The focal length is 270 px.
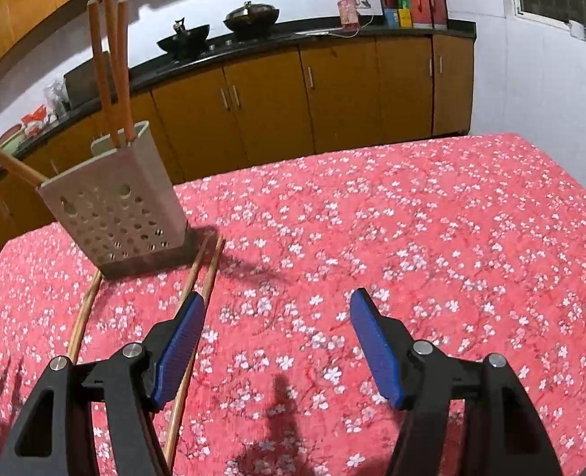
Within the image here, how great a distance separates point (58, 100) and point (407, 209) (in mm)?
2238

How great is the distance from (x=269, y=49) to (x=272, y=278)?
1245 mm

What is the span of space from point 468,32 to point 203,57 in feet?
5.278

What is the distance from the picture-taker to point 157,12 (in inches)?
45.42

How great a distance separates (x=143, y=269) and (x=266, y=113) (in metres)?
1.215

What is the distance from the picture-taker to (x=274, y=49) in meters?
1.077

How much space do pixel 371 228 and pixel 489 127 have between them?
1760 millimetres

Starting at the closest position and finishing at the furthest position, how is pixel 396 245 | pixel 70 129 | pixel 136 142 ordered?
1. pixel 136 142
2. pixel 396 245
3. pixel 70 129

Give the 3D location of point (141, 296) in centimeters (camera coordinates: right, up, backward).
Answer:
(-15.7, -6.3, -25.0)

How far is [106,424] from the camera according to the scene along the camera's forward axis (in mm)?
148

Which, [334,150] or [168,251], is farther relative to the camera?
[334,150]

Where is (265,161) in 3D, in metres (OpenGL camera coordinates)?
(-0.151, 0.423, -1.474)

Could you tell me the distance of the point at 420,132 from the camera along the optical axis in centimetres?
151.4

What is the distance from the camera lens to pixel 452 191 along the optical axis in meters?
0.303

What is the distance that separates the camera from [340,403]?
0.159 metres

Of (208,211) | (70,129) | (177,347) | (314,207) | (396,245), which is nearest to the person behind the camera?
(177,347)

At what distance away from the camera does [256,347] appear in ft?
0.657

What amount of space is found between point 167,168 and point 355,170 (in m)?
1.296

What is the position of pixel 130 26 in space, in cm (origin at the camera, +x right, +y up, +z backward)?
(-106.3, 139.6, -115.6)

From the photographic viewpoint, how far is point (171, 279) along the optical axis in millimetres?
263

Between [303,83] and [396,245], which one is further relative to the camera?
[303,83]

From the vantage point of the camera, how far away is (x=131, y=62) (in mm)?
1331
